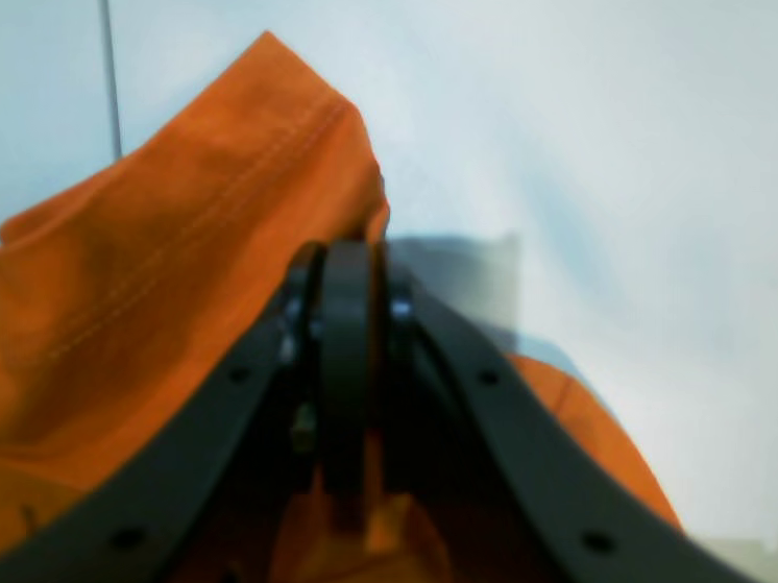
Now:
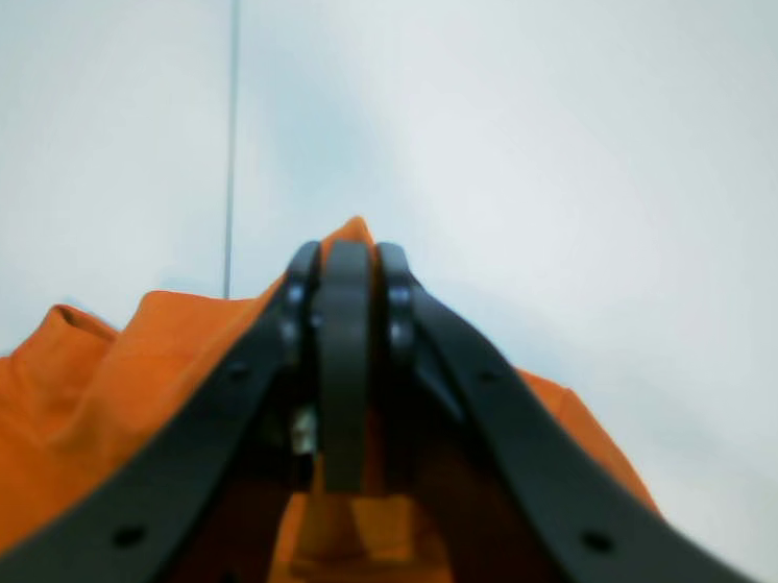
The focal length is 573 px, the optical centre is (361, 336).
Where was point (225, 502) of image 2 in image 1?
on the gripper
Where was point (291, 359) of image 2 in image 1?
on the gripper
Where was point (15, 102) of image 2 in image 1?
out of view
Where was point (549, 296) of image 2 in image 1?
[586, 190]
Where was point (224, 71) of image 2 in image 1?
out of view
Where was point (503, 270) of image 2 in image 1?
[526, 150]
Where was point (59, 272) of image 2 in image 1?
out of view
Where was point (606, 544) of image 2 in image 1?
on the gripper
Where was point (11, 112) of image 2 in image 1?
out of view
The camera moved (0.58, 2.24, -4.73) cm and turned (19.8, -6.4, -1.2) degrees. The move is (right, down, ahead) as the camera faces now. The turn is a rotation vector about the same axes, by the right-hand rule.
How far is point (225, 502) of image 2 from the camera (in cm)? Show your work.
Match in image 1: it moves with the camera, so can't triangulate
Depth ≈ 6.6 cm
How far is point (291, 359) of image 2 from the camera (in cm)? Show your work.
Match in image 1: it moves with the camera, so can't triangulate
Depth ≈ 9.0 cm
